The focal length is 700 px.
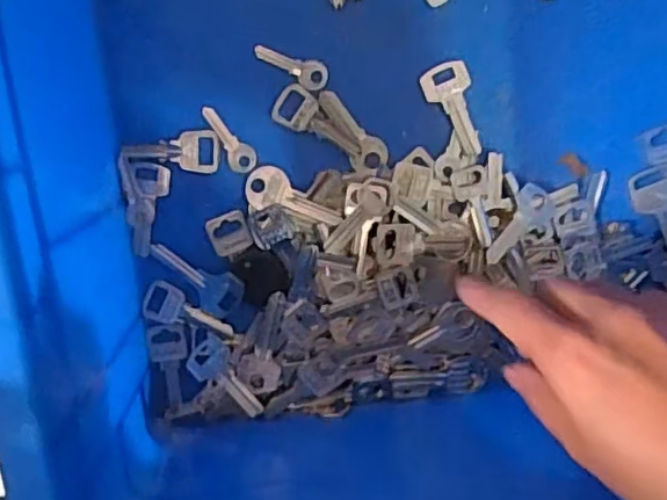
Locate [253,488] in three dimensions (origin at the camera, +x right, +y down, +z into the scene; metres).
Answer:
(-0.038, 0.114, 0.333)

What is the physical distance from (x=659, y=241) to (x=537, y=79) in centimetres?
11.0

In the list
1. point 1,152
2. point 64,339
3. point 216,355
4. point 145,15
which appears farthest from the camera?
point 216,355

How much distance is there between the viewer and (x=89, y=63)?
33.4 cm

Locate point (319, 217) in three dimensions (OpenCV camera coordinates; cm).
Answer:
(-0.7, -1.7, 35.8)

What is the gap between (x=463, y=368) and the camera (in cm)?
38.1

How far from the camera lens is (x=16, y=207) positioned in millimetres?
214

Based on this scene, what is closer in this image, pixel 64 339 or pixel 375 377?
pixel 64 339

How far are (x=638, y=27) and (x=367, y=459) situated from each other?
26.0 cm

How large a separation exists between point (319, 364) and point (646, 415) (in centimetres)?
17.5

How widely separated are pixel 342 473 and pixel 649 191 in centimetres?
21.8

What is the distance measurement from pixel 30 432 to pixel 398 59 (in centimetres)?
24.3

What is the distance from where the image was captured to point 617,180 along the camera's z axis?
0.38 metres

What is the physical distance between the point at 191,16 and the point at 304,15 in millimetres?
56

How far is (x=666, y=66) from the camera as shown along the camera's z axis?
1.196 feet

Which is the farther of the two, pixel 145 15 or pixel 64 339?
pixel 145 15

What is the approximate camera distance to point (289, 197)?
356 mm

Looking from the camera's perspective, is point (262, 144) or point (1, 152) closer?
point (1, 152)

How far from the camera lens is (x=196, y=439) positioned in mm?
360

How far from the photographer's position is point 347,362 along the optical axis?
1.226 feet

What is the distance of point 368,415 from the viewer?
38.1cm

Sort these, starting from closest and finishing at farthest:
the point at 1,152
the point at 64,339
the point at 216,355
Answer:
the point at 1,152
the point at 64,339
the point at 216,355

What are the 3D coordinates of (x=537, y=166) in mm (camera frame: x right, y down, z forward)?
(107, -44, 371)
